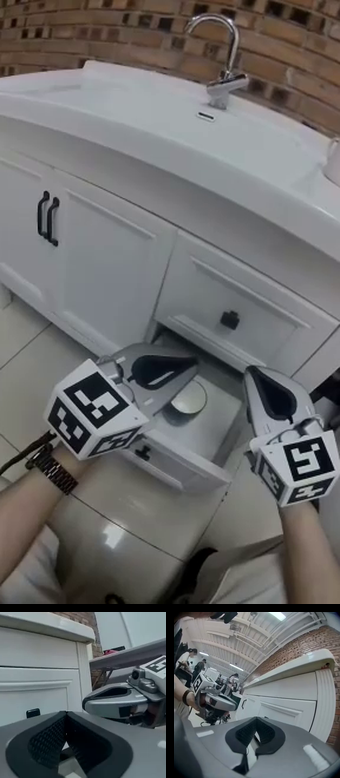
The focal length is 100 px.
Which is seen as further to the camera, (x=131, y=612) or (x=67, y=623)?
(x=131, y=612)

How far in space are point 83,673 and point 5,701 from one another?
0.23 m

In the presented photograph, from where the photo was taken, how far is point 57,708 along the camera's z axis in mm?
270

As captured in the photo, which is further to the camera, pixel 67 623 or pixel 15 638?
pixel 67 623

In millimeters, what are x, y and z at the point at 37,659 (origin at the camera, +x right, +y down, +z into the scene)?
(-108, -80, 220)

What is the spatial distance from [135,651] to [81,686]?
46.3 centimetres

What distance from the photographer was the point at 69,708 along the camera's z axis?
0.975 ft

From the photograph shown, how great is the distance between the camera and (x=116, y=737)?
0.242ft

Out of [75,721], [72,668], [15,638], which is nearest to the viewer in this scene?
[75,721]

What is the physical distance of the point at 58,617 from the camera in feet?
0.70

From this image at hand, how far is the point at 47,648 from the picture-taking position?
0.23m

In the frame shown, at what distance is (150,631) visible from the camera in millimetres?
1255

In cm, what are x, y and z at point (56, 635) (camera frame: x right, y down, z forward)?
(-6.9, -16.0, 24.5)

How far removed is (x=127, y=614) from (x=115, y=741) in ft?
6.20

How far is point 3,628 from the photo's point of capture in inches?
5.98

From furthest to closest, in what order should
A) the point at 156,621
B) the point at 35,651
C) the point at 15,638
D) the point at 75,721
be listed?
the point at 156,621 > the point at 35,651 > the point at 15,638 > the point at 75,721

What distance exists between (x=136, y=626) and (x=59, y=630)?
1634 millimetres

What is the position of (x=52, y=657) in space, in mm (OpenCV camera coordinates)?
(-80, -97, 248)

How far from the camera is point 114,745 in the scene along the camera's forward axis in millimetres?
65

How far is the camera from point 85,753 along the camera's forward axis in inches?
3.80

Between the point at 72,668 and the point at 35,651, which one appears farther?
the point at 72,668

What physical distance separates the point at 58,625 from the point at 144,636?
5.300 ft

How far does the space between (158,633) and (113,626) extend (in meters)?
0.70
